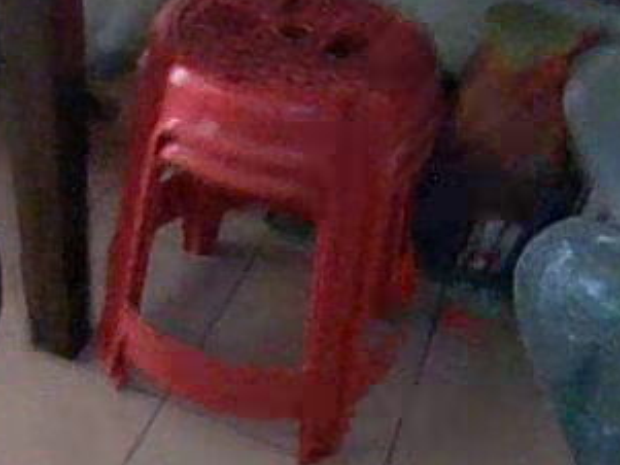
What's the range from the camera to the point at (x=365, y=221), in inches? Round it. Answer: ~32 in.
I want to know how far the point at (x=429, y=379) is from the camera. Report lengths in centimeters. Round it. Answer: ~111 cm.
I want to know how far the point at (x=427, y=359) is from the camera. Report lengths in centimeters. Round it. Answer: ~113 cm.
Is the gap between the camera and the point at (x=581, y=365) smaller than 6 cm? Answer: No.
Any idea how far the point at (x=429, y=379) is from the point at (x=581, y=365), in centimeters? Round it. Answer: ~104 cm.
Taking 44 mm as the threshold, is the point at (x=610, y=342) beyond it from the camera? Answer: Yes.
